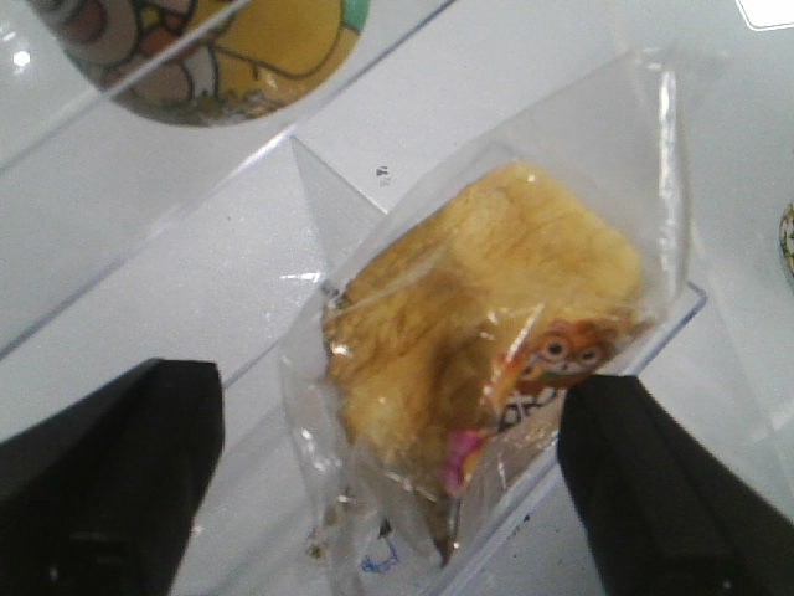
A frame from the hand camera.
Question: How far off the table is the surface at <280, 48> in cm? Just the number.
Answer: 20.9

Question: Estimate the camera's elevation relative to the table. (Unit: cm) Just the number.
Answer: 28.8

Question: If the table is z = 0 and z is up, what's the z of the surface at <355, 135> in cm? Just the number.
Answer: 0.0

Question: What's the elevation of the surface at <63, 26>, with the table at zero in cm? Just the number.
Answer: 21.9

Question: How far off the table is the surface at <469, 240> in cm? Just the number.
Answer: 17.5

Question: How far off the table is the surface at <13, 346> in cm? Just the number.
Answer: 0.0

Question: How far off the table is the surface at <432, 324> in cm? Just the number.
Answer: 17.7

